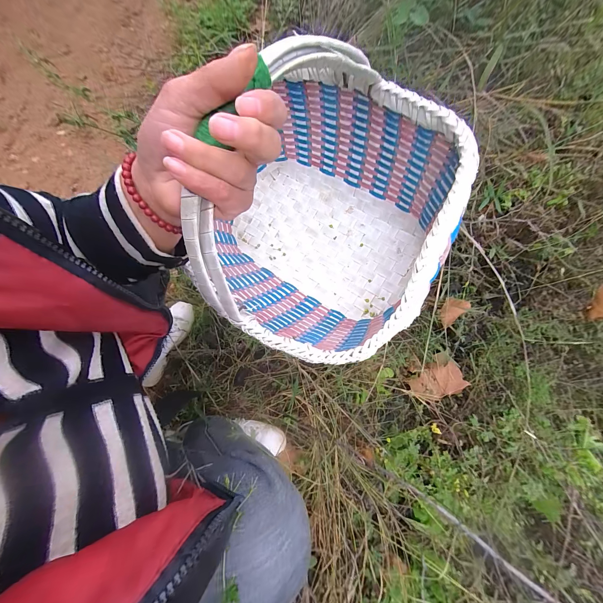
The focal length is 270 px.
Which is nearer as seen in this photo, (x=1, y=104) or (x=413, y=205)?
(x=413, y=205)

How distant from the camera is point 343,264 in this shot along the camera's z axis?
1.335 ft

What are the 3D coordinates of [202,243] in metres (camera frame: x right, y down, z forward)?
(-0.076, -0.044, 0.204)

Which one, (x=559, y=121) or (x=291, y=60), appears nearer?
(x=291, y=60)

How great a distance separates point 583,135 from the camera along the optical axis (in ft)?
2.127

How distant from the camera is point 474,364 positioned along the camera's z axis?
39.02 inches

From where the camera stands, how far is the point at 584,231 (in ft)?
2.674

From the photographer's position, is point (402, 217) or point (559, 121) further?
point (559, 121)

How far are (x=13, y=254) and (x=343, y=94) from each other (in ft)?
1.074

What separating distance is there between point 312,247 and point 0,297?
34.3 cm

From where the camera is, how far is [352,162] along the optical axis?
0.367m

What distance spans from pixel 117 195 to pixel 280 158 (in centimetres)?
27.9

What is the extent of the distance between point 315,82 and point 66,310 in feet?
1.080

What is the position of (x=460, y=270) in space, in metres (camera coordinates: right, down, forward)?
(0.609, -0.119, 1.019)

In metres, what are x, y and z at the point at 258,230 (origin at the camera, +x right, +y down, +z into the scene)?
(-0.074, -0.122, 0.458)

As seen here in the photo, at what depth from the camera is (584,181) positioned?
2.242 ft

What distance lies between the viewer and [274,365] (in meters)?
0.670

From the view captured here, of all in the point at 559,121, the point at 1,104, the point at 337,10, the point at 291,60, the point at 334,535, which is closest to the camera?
the point at 291,60

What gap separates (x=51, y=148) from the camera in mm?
1256

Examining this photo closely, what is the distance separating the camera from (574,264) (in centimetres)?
88.2

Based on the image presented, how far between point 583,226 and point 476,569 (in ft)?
3.100

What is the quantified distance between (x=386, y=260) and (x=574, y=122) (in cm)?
68.3

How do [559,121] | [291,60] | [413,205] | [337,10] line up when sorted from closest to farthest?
[291,60], [413,205], [559,121], [337,10]
